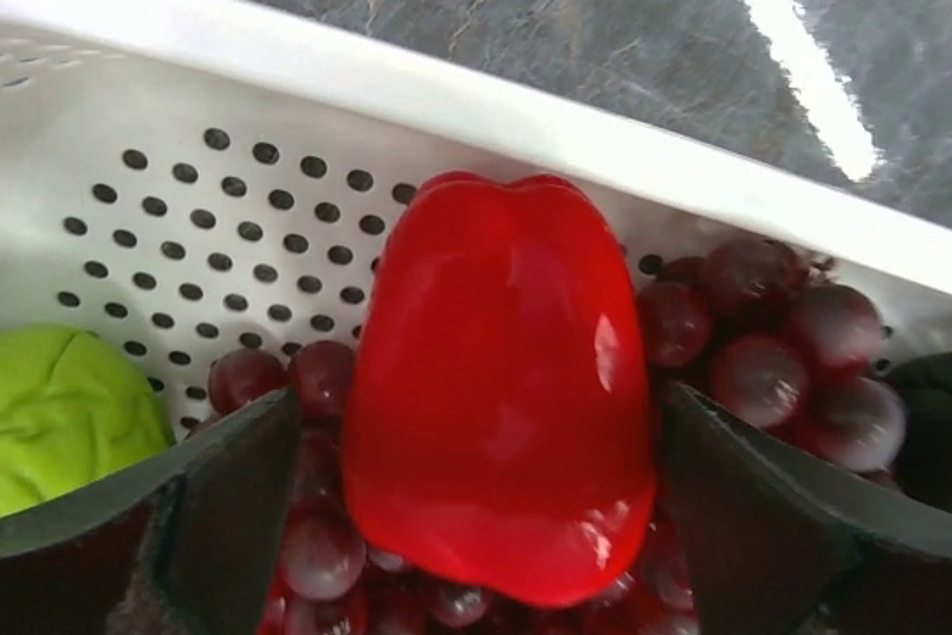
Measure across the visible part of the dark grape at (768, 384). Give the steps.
Physical size ≈ 2.0 cm
Opposite edges: (721, 350), (800, 407)
Size in the image = √((800 − 721)² + (407 − 350)²) = 97 px
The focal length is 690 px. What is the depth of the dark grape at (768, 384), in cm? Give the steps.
Distance from the camera = focal length × physical size ÷ size in the image = 690 × 2.0 ÷ 97 = 14.2 cm
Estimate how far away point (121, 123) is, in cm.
16.2
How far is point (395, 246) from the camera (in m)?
0.144
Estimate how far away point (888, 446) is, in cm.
14.4
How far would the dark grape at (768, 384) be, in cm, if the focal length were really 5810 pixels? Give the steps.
Distance from the camera = focal length × physical size ÷ size in the image = 5810 × 2.0 ÷ 97 = 119.8 cm
